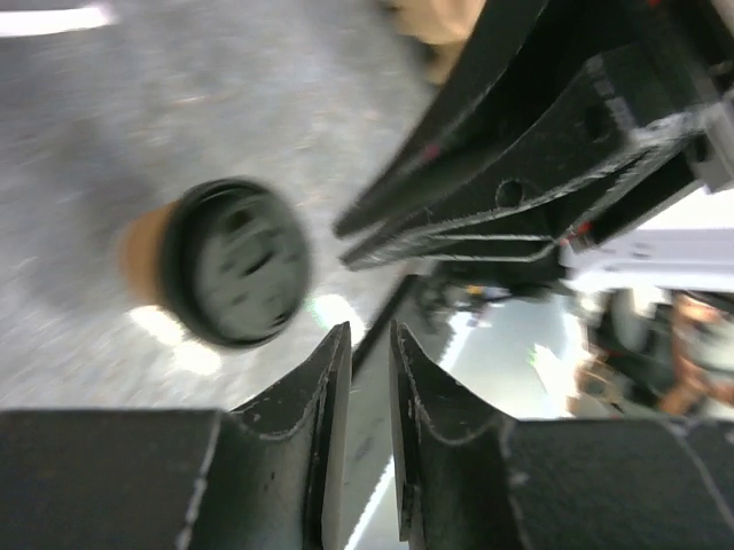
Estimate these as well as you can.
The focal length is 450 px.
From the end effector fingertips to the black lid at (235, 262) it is 94 mm.
